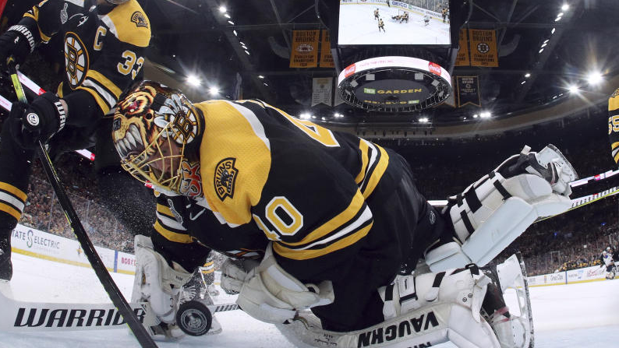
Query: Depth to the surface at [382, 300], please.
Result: Roughly 1.98m.
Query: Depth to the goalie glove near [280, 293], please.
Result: Roughly 1.64m.
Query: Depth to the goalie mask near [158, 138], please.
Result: Roughly 1.53m.
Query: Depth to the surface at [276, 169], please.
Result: Roughly 1.48m.
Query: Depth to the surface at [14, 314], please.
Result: Roughly 1.48m.
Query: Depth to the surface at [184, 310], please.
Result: Roughly 2.11m.
